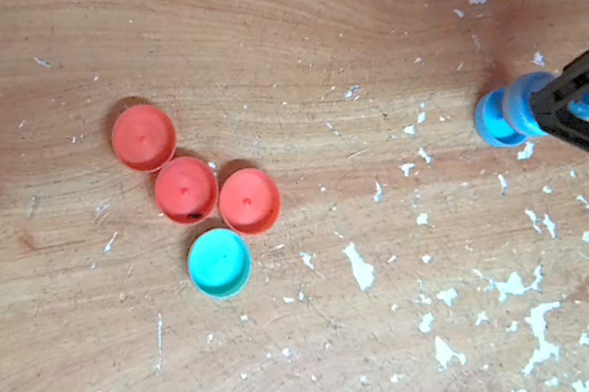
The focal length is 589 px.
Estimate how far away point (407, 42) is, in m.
0.277
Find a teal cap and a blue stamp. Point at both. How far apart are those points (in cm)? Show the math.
Teal cap: pixel (217, 261), depth ≈ 24.6 cm
Blue stamp: pixel (508, 115), depth ≈ 26.5 cm
Gap across the image ≈ 14.4 cm
Depth gap = 26.5 − 24.6 = 1.9 cm
Total distance = √(gap across the image² + depth gap²) = √(14.4² + 1.9²) = 14.5 cm
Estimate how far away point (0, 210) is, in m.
0.236
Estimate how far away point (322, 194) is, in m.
0.262
